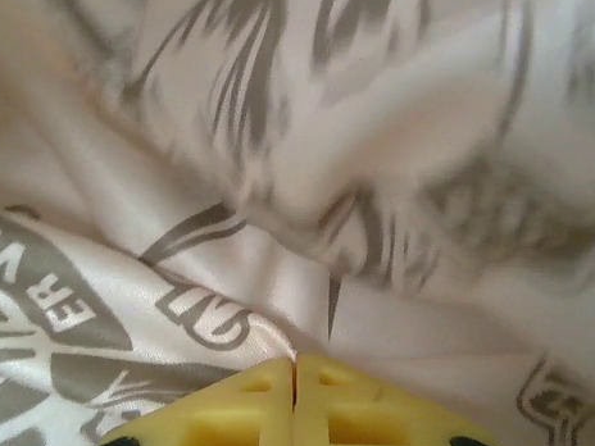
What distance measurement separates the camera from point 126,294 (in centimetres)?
9.7

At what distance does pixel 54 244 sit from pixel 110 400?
3.2 centimetres

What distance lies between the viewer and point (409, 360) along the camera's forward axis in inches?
3.76

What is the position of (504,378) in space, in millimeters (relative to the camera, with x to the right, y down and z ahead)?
(38, 28, 93)

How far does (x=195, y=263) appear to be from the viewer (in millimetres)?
100

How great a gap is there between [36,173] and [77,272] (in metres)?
0.03

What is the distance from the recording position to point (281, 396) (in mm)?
77

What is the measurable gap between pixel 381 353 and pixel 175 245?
4.5cm

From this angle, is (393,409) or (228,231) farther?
(228,231)

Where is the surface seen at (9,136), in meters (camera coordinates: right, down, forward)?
(-0.066, -0.020, 0.113)

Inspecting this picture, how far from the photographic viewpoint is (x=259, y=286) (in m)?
0.10

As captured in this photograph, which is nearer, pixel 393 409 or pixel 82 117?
pixel 393 409

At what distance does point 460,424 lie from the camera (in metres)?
0.07

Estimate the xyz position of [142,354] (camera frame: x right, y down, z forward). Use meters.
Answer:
(-0.030, 0.025, 0.097)

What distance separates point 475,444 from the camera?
0.210ft

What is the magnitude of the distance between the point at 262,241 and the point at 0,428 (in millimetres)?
59

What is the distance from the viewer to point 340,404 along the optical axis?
74 millimetres

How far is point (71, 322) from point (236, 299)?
33 millimetres

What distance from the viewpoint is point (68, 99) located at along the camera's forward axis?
112mm

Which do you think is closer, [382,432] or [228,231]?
[382,432]
